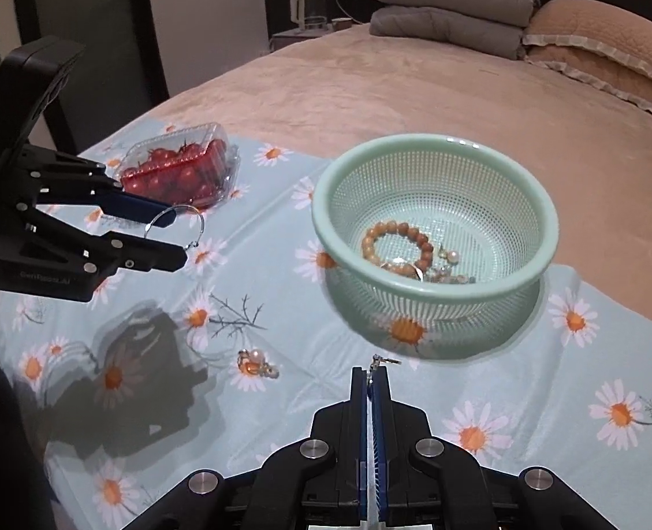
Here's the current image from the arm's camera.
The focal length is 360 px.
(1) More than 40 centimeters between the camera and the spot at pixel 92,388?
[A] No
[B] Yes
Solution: [A] No
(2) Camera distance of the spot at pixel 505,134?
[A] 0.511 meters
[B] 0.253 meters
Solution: [A] 0.511 meters
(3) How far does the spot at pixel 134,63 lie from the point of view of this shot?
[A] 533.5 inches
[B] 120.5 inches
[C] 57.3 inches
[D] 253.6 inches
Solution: [C] 57.3 inches
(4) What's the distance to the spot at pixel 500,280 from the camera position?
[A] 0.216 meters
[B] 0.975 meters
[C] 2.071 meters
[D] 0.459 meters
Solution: [A] 0.216 meters
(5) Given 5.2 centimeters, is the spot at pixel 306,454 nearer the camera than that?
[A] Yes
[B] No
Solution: [B] No
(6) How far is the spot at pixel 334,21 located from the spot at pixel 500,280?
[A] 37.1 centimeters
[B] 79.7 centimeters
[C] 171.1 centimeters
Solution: [C] 171.1 centimeters
